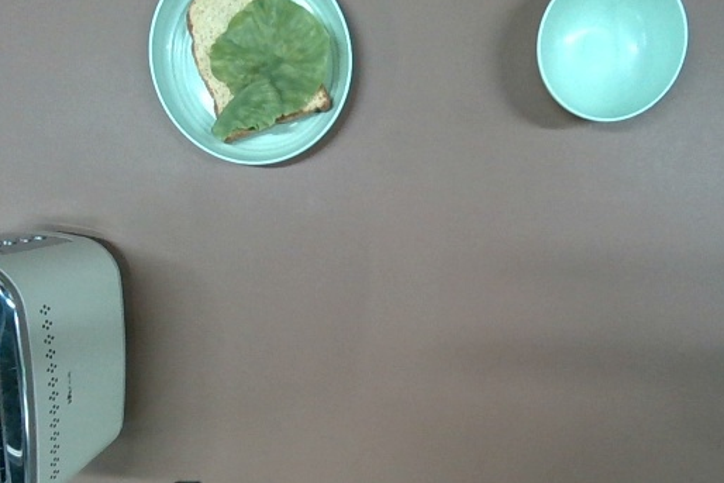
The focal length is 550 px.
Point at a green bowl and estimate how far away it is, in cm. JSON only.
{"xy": [614, 28], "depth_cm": 52.3}
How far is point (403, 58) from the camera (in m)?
0.546
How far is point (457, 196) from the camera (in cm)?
57.6
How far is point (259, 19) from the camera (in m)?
0.512
